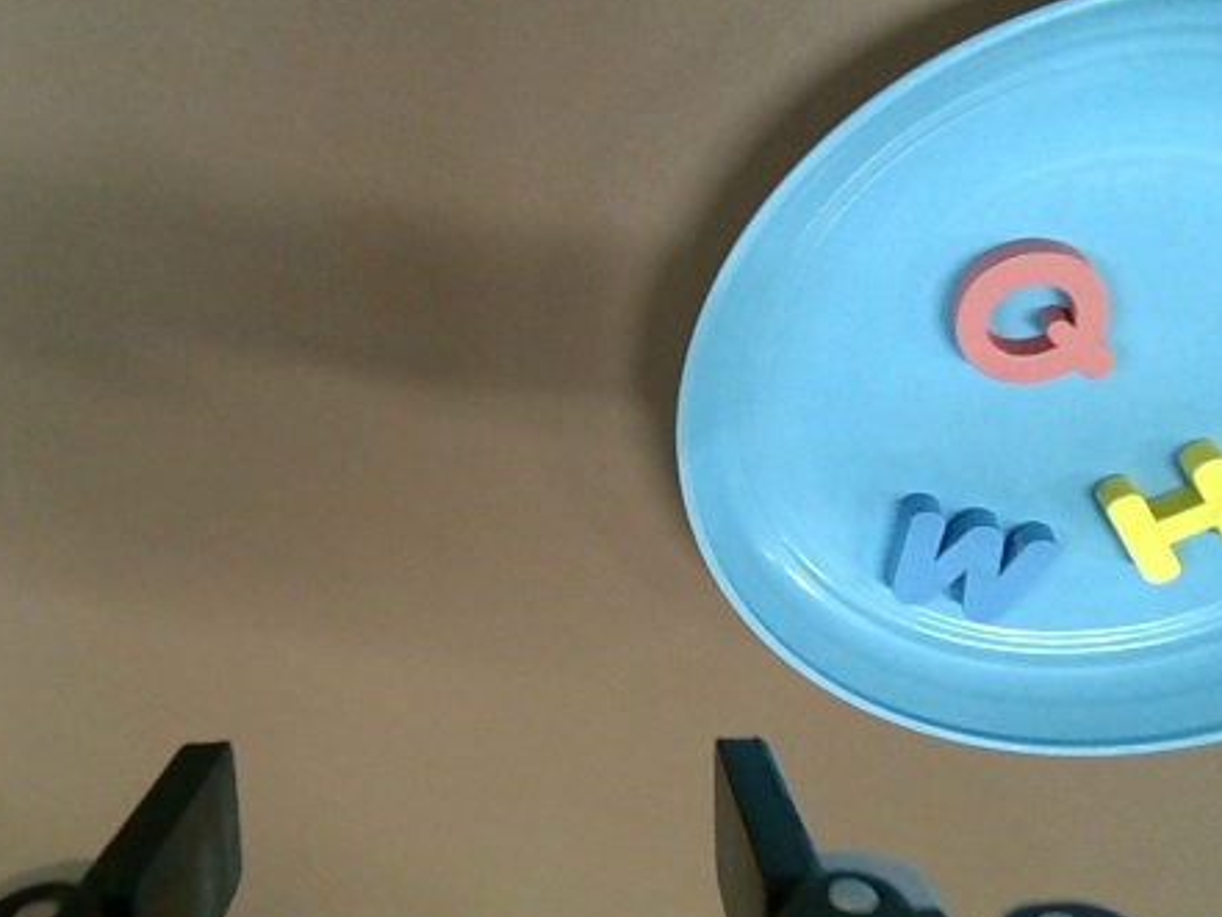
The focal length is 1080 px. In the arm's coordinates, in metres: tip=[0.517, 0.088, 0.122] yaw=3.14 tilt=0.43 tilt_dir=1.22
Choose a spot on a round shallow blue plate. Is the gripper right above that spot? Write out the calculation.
Round shallow blue plate: pixel (1215, 131)
Going straight down, the gripper lands at: (573, 377)
Error right in the image: about 0.132 m
Error up in the image: about 0.068 m
Image right, in the arm's axes = (cos(yaw), sin(yaw)) = (cos(3.14), sin(3.14)) = (-1.000, 0.002)
Image up, in the arm's axes = (-sin(yaw), cos(yaw)) = (-0.002, -1.000)
Move = error right * image right + error up * image up = 0.132 * (-1.000, 0.002) + 0.068 * (-0.002, -1.000) = (-0.132, -0.068) m
New position = tip + move = (0.517, 0.088) + (-0.132, -0.068) = (0.385, 0.020) m
Length of the move = sqrt((-0.132)^2 + (-0.068)^2) = 0.148 m
Lined up (within 0.02 m)? 0.148 >= 0.02, so no
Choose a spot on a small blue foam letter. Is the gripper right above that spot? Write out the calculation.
Small blue foam letter: pixel (943, 552)
Going straight down, the gripper lands at: (573, 377)
Error right in the image: about 0.095 m
Error up in the image: about -0.040 m
Image right, in the arm's axes = (cos(yaw), sin(yaw)) = (cos(3.14), sin(3.14)) = (-1.000, 0.002)
Image up, in the arm's axes = (-sin(yaw), cos(yaw)) = (-0.002, -1.000)
Move = error right * image right + error up * image up = 0.095 * (-1.000, 0.002) + (-0.040) * (-0.002, -1.000) = (-0.095, 0.040) m
New position = tip + move = (0.517, 0.088) + (-0.095, 0.040) = (0.422, 0.128) m
Length of the move = sqrt((-0.095)^2 + 0.040^2) = 0.103 m
Lined up (within 0.02 m)? 0.103 >= 0.02, so no
